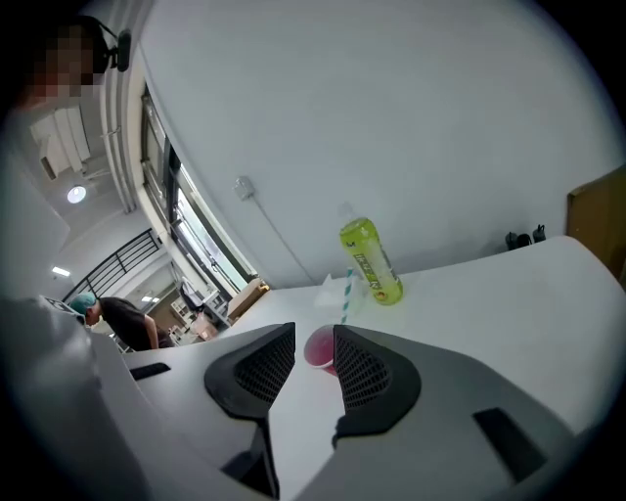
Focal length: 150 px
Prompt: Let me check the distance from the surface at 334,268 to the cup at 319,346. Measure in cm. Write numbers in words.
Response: Forty centimetres.

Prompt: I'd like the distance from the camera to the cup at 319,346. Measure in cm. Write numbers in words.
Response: Twenty-one centimetres.

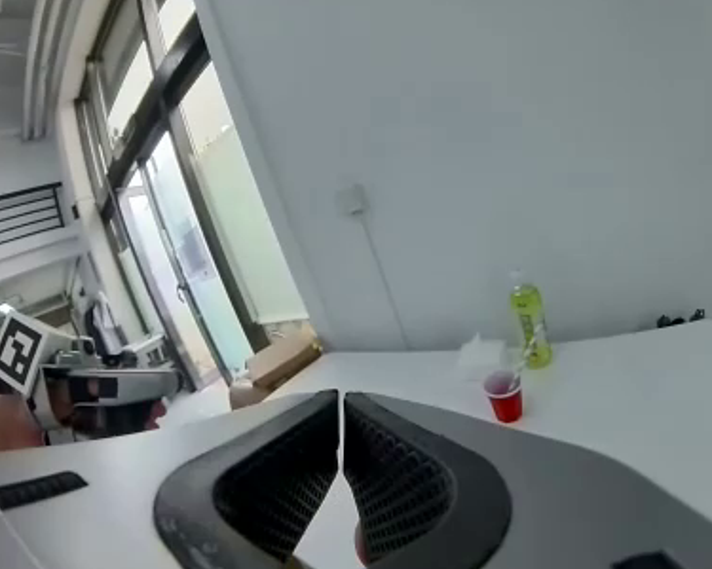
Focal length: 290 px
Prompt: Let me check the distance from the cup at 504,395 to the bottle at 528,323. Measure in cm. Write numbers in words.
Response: Sixteen centimetres.

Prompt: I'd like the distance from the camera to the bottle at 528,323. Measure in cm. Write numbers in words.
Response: Fifty-three centimetres.

